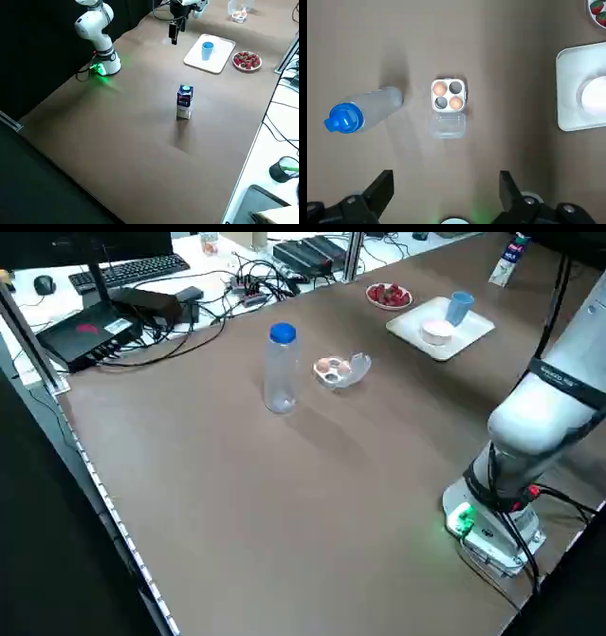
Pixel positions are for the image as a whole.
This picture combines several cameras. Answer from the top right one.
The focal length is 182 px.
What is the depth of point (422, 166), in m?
0.655
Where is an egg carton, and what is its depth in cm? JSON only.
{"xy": [448, 96], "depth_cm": 56.8}
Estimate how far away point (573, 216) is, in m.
0.084
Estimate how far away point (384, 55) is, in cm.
56.8
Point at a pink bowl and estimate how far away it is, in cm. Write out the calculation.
Pixel: (593, 98)
Endpoints: (593, 79), (593, 115)
Span in pixels = 115 - 79 = 36 px
Actual span ~ 11.2 cm
Depth = focal length * actual span / span in pixels = 182 * 11.2 / 36 = 56.6 cm
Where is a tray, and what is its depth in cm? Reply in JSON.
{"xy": [569, 88], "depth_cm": 58.0}
